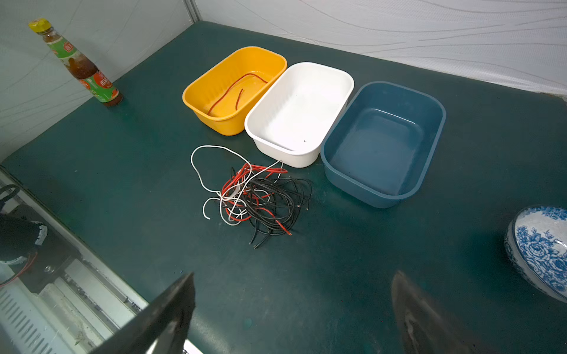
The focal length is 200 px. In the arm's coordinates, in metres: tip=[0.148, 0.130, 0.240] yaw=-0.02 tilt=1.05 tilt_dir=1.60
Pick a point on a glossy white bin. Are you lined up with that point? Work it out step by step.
Glossy white bin: pixel (288, 123)
Spot straight below the gripper: (305, 301)
Gap right in the image ~ -0.027 m
Gap up in the image ~ 0.334 m
Image right, in the arm's axes = (cos(yaw), sin(yaw)) = (cos(-0.02), sin(-0.02)) = (1.000, -0.020)
Image up, in the arm's axes = (-sin(yaw), cos(yaw)) = (0.020, 1.000)
Move = gap right * image right + gap up * image up = -0.027 * (1.000, -0.020) + 0.334 * (0.020, 1.000) = (-0.020, 0.335) m
New position = tip + move = (0.148, 0.130) + (-0.020, 0.335) = (0.128, 0.465) m
Length of the move = sqrt((-0.020)**2 + 0.335**2) = 0.336 m
Lined up (within 0.02 m)? 0.336 >= 0.02, so no
